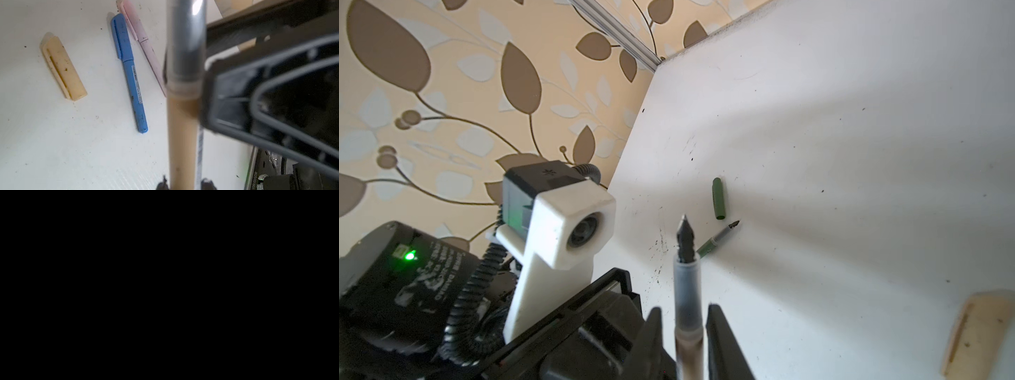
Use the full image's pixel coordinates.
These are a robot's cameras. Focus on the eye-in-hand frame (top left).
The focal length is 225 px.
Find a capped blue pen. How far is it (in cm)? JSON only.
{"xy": [129, 76], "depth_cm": 26.1}
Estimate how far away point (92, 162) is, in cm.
20.3
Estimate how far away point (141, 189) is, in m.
0.233
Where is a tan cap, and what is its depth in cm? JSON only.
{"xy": [62, 67], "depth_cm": 20.0}
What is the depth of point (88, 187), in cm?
19.3
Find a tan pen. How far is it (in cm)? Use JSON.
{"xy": [183, 139], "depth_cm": 6.5}
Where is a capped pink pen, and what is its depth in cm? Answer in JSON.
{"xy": [139, 34], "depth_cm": 29.7}
